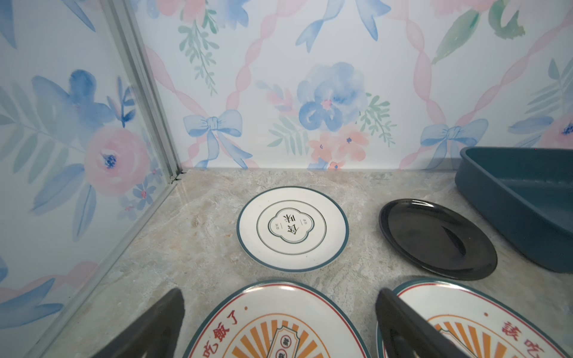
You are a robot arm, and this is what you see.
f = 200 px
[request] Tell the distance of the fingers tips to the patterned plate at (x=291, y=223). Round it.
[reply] The fingertips are 25 cm from the patterned plate at (x=291, y=223).
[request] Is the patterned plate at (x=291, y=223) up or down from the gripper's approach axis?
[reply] To aim directly at the patterned plate at (x=291, y=223), the end effector must shift, in its own frame, down.
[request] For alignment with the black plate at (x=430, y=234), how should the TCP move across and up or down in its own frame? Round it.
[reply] To line the gripper up with the black plate at (x=430, y=234) in its own frame, it should move 24 cm to the right and 13 cm down.
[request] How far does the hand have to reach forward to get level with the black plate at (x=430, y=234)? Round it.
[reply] The black plate at (x=430, y=234): 19 cm.
